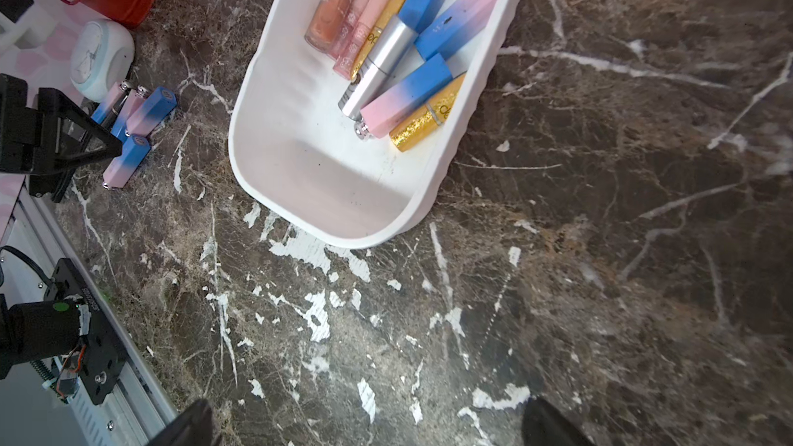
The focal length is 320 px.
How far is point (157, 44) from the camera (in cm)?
43.0
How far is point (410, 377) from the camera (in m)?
0.231
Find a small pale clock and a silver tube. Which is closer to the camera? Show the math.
Small pale clock: at (102, 55), depth ≈ 42.0 cm
Silver tube: at (382, 58), depth ≈ 23.6 cm
Compare the depths: 23.6 < 42.0
Closer to the camera: silver tube
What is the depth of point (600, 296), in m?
0.188
